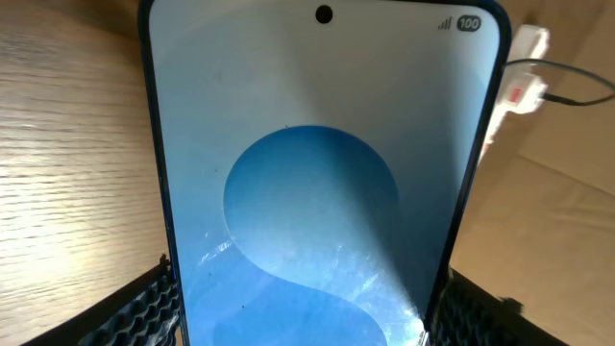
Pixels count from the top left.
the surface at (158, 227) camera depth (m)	0.19
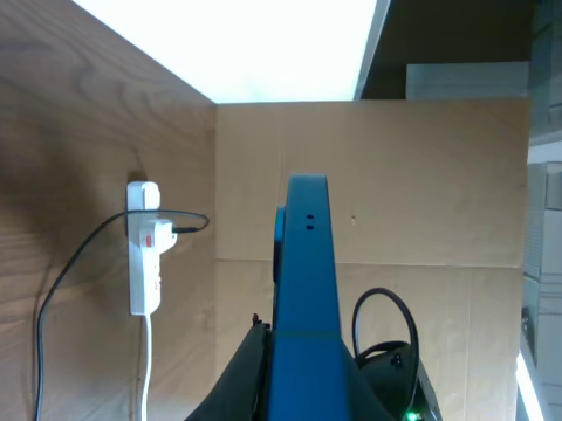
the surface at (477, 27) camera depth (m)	0.82
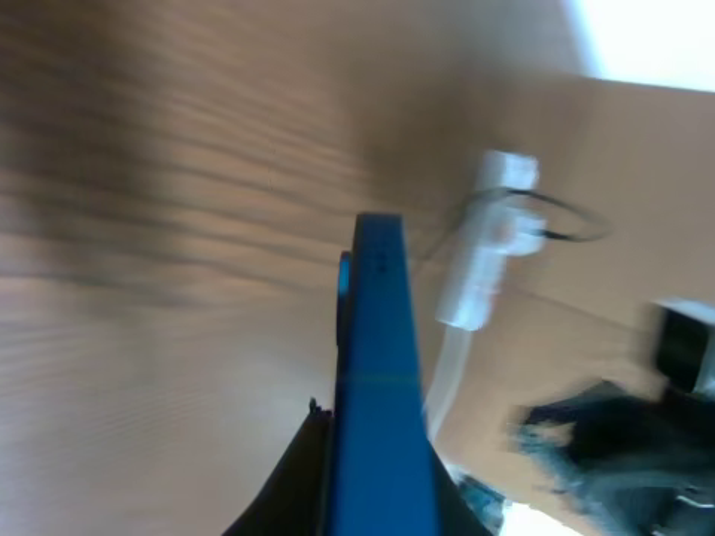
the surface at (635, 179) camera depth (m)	0.82
